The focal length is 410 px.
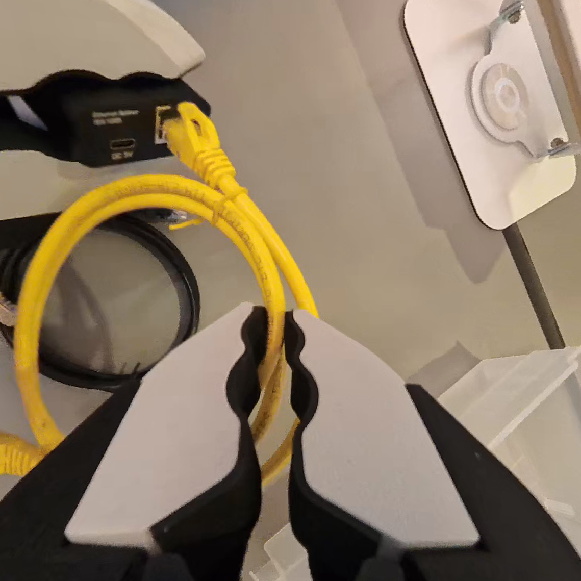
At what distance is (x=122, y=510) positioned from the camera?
6.1 centimetres

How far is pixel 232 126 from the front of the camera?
12.60 inches

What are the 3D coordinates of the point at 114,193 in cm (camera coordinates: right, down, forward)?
(-6.0, -3.1, 14.3)

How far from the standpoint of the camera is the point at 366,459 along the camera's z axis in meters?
0.073

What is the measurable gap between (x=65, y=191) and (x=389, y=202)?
0.915 feet

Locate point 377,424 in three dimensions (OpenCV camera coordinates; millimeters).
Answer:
(18, 28, 81)

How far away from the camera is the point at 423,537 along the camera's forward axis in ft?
0.194

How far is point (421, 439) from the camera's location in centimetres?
7.8

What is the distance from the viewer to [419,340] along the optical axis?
36.5 centimetres

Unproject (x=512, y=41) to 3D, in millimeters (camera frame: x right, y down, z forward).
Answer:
(222, -242, 460)

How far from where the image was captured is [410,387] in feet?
0.305

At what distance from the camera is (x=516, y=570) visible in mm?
55

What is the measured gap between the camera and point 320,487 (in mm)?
67
